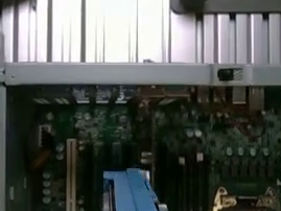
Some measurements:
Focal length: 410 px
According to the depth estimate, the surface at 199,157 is 45.3 centimeters from the camera.
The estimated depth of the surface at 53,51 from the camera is 47.5 centimeters.
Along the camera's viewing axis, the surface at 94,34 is 48.2 centimeters out.
